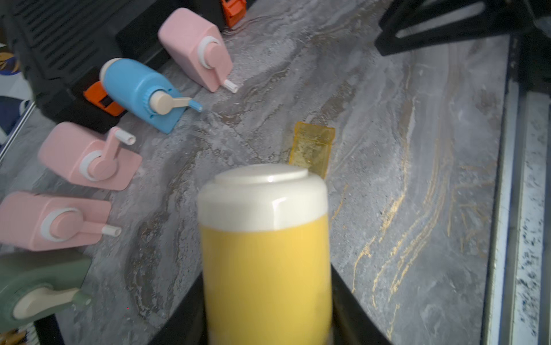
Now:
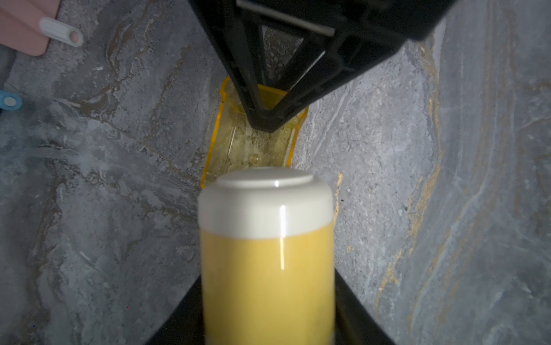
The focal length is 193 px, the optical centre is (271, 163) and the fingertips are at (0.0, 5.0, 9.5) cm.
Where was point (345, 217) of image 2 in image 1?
[345, 208]
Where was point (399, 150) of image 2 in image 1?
[381, 180]
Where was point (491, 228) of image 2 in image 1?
[431, 239]
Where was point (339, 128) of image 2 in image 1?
[350, 160]
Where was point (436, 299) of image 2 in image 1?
[393, 274]
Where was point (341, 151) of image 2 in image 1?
[349, 172]
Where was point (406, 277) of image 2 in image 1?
[375, 254]
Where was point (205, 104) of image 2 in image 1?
[284, 132]
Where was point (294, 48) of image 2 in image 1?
[334, 117]
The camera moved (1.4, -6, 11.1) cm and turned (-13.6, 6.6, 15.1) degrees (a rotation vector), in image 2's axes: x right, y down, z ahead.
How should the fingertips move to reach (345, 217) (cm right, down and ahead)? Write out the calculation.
Match in image 1: (345, 208)
Lens distortion: small
Corrected for the turn = (345, 208) rotated by (13.6, -6.6, -15.1) degrees = (322, 144)
Shift in y = 144 - 217 = -73 px
Pixels from centre = 144 - 163 = -19 px
Depth = (focal length × move down - pixels from centre × move ahead) / shift = (193 × (-6) - (-19) × 11.1) / (-73) = (-1158 - (-210.9)) / (-73) = -947.1 / (-73) = 13.0 cm
Right of the camera ≈ 5.0 cm
Down from the camera ≈ 3.4 cm
From the fingertips = (right, down, depth) - fingertips = (5.0, 3.4, 13.0) - (0.0, 5.0, 9.5) = (5.0, -1.6, 3.5) cm
Is that point where the fingertips would close? no
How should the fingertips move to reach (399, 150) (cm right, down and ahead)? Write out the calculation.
Match in image 1: (381, 180)
Lens distortion: small
Corrected for the turn = (381, 180) rotated by (13.6, -6.6, -15.1) degrees = (350, 109)
Shift in x = 350 - 399 = -49 px
Pixels from centre = 350 - 271 = 79 px
Depth = (focal length × move right - pixels from centre × move ahead) / shift = (193 × 1.4 - 79 × 11.1) / (-49) = (270.2 - 876.9) / (-49) = -606.7 / (-49) = 12.4 cm
Right of the camera = (x - centre x) × depth / focal length = (399 - 271) × 12.4 / 193 = 8.2 cm
Down from the camera = (y - centre y) × depth / focal length = (150 - 163) × 12.4 / 193 = -0.8 cm
From the fingertips = (right, down, depth) - fingertips = (8.2, -0.8, 12.4) - (0.0, 5.0, 9.5) = (8.2, -5.8, 2.9) cm
Is that point where the fingertips would close? no
